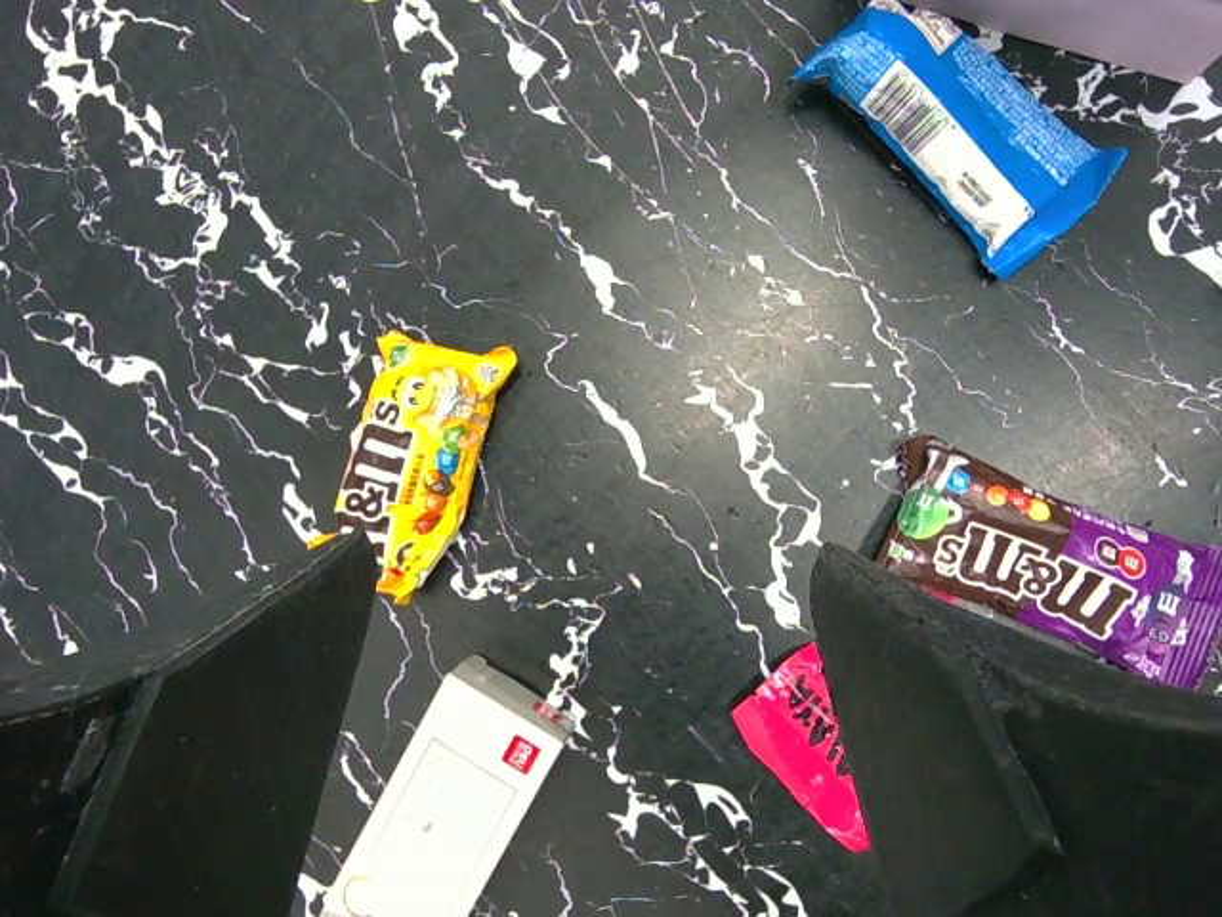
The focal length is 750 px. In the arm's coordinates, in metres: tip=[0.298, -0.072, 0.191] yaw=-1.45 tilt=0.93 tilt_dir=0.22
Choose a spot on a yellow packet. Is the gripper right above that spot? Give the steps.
Yellow packet: pixel (422, 457)
Going straight down, the gripper lands at: (648, 530)
Gap right in the picture: about -0.093 m
Gap up in the picture: about 0.030 m
Picture right, in the arm's axes = (cos(yaw), sin(yaw)) = (cos(-1.45), sin(-1.45)) = (0.121, -0.993)
Picture up, in the arm's axes = (-sin(yaw), cos(yaw)) = (0.993, 0.121)
Move = gap right * picture right + gap up * picture up = -0.093 * (0.121, -0.993) + 0.030 * (0.993, 0.121) = (0.019, 0.096) m
New position = tip + move = (0.298, -0.072) + (0.019, 0.096) = (0.317, 0.024) m
Length of the move = sqrt(0.019^2 + 0.096^2) = 0.098 m
Lined up (within 0.02 m)? 0.098 >= 0.02, so no
